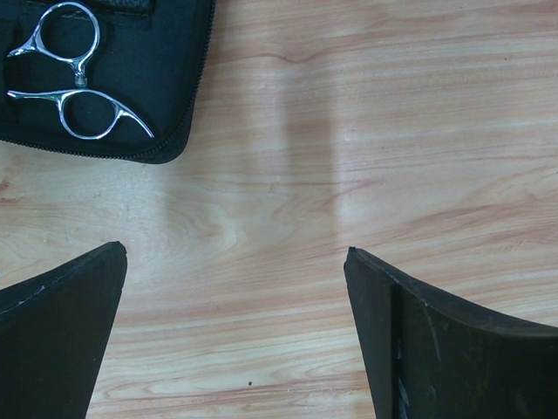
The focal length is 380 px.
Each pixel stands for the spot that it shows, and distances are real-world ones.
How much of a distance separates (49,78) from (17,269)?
0.104 meters

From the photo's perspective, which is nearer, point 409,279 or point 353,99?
point 409,279

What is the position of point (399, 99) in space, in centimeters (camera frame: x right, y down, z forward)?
(5.6, -5.1, 17.9)

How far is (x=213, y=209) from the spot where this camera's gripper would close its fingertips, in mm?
45

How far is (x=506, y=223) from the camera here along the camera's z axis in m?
0.204

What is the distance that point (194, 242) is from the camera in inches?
7.55

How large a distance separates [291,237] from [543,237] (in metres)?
0.135

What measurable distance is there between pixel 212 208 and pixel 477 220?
5.41 inches

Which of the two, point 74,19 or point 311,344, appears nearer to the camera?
point 74,19

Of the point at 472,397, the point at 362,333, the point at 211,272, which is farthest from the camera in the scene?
the point at 211,272

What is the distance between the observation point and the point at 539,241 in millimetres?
210

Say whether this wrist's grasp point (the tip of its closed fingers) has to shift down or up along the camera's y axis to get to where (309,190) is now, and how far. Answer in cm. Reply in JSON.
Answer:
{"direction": "up", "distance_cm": 2.6}

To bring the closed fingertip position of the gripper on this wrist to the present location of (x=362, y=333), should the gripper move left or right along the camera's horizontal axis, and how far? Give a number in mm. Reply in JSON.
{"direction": "right", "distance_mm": 46}

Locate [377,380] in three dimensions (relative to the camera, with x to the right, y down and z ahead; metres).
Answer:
(0.029, 0.052, 0.116)

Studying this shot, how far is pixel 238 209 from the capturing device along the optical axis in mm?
189

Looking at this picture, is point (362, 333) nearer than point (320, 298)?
Yes

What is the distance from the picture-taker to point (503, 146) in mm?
191

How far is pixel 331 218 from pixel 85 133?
0.124 metres

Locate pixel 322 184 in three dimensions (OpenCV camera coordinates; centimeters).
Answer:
(2.1, -1.2, 18.9)

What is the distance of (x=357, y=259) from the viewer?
134mm

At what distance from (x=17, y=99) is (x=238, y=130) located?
3.80 inches

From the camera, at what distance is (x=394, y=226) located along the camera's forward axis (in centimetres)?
19.9

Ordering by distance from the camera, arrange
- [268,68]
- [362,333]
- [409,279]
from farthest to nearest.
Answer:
1. [268,68]
2. [362,333]
3. [409,279]

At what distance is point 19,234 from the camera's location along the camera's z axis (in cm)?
18.2

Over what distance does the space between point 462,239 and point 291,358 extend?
115 millimetres

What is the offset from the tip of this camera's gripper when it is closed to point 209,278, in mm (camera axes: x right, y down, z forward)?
(-19, 20, 51)

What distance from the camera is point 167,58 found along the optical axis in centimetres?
15.7
